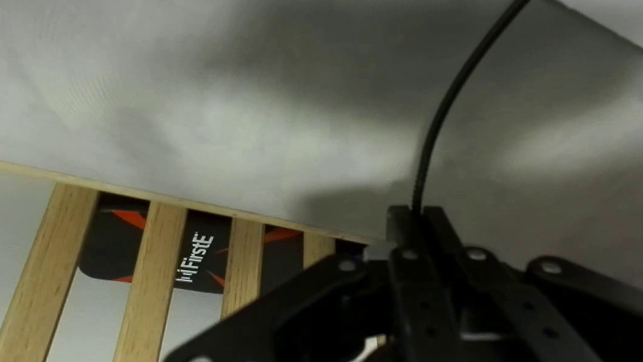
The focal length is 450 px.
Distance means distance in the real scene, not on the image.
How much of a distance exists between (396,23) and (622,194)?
17.2cm

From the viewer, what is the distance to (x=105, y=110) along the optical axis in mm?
171

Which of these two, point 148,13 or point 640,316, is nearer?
point 640,316

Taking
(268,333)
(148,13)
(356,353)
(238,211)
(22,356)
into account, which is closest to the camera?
(268,333)

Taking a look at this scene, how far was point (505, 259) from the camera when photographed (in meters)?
0.279

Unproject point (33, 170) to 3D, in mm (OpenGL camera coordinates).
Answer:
(-123, 4, -196)

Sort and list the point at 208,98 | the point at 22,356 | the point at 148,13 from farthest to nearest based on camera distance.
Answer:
the point at 22,356 > the point at 208,98 > the point at 148,13

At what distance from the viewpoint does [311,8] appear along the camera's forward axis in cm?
14.3

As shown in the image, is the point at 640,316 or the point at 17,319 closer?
the point at 640,316

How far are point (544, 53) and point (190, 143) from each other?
0.464 feet

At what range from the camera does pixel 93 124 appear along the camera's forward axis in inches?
6.92

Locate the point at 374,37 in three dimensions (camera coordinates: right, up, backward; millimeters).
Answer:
(18, 49, -153)

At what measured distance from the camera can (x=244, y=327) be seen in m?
0.096

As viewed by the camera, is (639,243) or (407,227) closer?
(407,227)

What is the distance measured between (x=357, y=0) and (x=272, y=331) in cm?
10.3

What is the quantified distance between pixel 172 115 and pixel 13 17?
0.055 m

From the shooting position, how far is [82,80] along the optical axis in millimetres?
160

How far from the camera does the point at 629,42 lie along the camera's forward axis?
0.161 metres

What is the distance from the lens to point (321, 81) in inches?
6.52

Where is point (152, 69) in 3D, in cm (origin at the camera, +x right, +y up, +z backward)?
(-5.8, 3.9, -15.7)

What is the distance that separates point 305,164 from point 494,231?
0.125 m

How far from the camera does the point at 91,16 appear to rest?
14.1 cm

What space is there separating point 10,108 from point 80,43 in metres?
0.043
